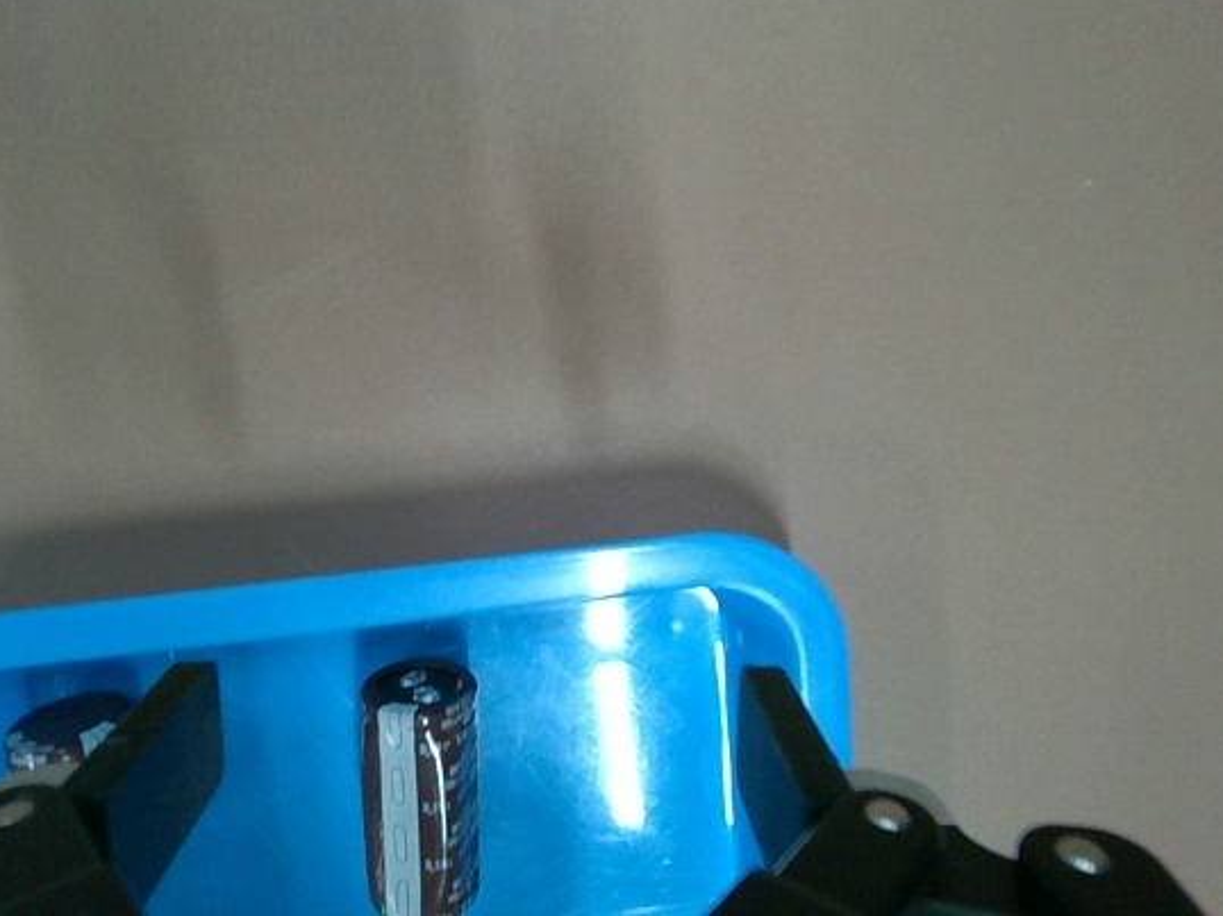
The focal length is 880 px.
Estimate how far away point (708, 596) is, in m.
0.246
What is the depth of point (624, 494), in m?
0.242
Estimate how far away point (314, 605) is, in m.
0.209
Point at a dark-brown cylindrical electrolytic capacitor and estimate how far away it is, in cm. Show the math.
Location: (419, 762)
Endpoints: (364, 788), (475, 786)
Apparent size = √((475 - 364)² + (788 - 786)²) = 111 px
Real size ≈ 2.8 cm
Depth = focal length × real size / apparent size = 880 × 2.8 / 111 = 22.2 cm
